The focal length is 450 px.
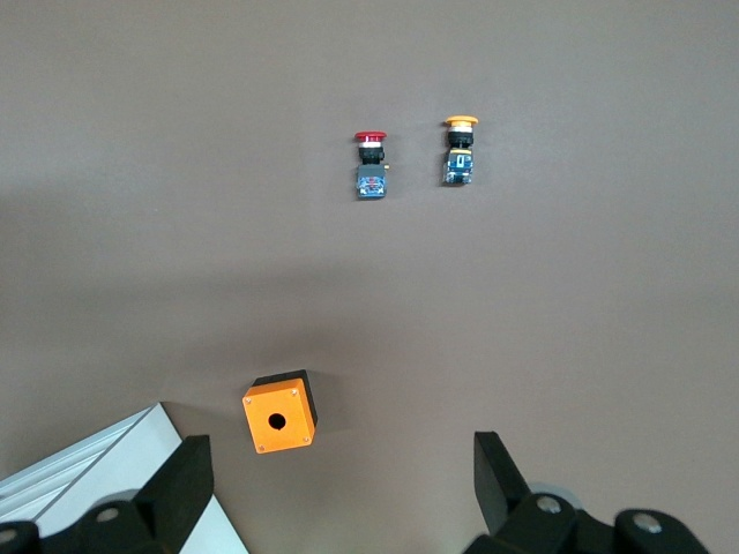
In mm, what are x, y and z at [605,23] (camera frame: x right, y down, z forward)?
(276, -302, 524)

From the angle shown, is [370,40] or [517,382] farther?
[517,382]

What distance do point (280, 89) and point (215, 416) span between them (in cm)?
44.2

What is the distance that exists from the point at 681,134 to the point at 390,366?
1.527 ft

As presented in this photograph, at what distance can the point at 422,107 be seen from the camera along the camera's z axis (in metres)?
0.545

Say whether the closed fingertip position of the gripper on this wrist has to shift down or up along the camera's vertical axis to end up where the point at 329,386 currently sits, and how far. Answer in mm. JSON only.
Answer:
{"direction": "down", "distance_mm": 86}

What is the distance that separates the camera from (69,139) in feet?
1.840

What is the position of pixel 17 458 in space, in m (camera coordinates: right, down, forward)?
(-0.506, 0.258, 0.634)

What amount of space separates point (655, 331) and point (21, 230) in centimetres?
84.5

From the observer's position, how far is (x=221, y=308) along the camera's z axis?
59.3 centimetres

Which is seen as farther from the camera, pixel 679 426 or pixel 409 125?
pixel 679 426

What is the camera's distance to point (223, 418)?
0.618 meters

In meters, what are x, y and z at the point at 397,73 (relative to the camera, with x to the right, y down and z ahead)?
(0.031, -0.249, 0.539)

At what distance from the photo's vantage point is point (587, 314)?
583mm

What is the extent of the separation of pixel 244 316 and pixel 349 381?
0.165 meters

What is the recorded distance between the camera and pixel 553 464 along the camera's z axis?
0.619m

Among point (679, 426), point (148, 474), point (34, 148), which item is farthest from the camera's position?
point (679, 426)

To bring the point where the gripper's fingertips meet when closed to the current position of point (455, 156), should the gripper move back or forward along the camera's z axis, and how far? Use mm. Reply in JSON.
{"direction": "forward", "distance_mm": 358}

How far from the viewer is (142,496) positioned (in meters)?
0.116

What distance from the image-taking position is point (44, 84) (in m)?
0.551

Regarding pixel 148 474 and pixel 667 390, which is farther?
pixel 667 390

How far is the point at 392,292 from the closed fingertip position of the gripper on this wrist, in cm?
42.4

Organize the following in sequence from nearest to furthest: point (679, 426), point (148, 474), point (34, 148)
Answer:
point (148, 474) < point (34, 148) < point (679, 426)

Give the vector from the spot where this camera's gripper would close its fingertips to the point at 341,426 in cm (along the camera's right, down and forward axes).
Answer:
(-3.2, 14.4, 45.3)

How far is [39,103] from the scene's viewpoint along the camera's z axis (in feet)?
1.819

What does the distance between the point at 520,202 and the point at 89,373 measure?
62.1 cm

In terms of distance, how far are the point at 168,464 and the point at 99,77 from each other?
0.587m
